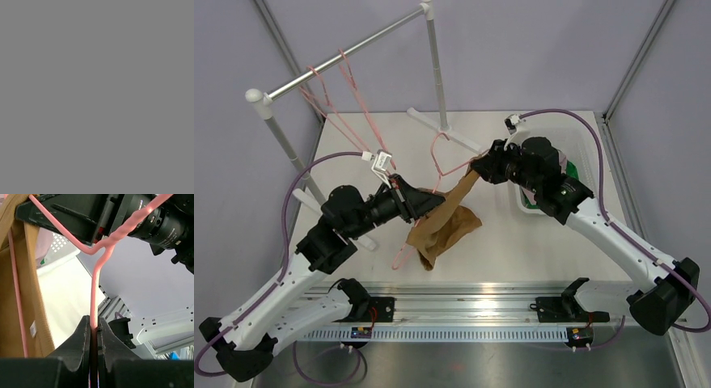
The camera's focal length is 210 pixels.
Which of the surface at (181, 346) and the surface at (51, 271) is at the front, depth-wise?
the surface at (51, 271)
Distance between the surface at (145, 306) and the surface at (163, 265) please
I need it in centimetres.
about 18.8 cm
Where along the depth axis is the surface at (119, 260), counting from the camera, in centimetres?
about 83.4 cm
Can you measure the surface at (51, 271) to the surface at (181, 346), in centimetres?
about 59.0 cm
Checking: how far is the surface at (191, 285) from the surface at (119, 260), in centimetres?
about 28.2 cm
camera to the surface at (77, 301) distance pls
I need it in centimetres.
about 69.2 cm
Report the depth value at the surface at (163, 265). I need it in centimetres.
about 77.7 cm
